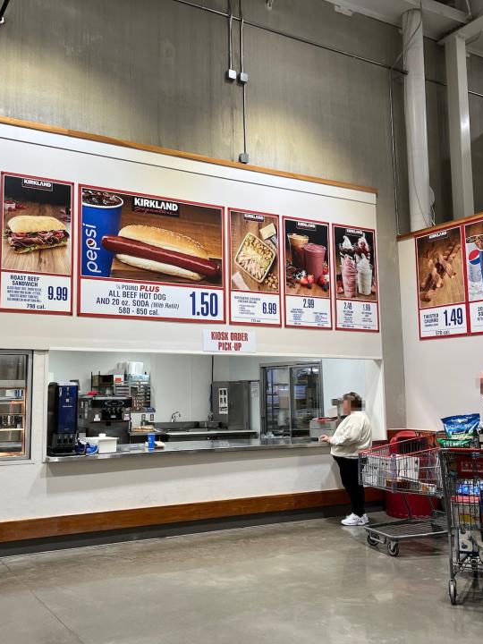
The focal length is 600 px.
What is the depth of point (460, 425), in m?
5.246
